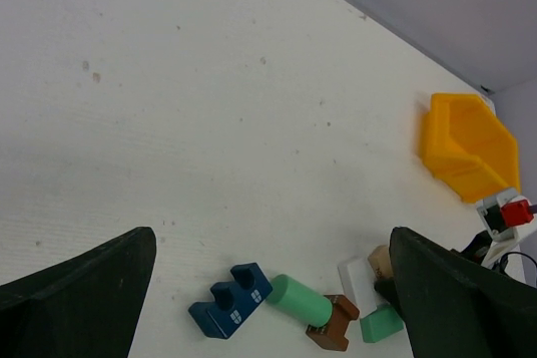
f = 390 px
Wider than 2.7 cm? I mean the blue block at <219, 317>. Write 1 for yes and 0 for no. 1
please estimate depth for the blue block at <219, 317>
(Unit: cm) 28.9
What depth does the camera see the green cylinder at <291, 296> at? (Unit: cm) 34.1
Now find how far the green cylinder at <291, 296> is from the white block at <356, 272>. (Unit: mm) 113
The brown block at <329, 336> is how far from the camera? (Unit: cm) 35.8
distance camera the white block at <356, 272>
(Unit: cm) 42.8
